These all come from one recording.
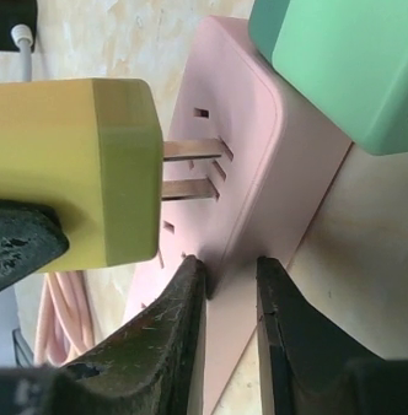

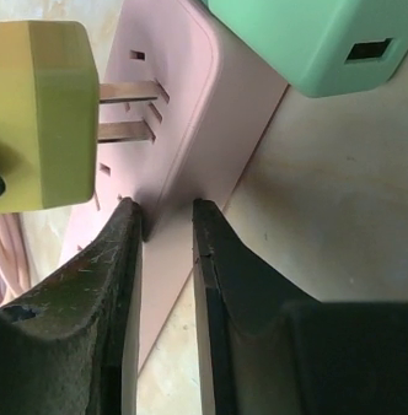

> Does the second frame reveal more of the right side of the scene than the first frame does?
Yes.
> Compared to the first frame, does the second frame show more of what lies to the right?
Yes.
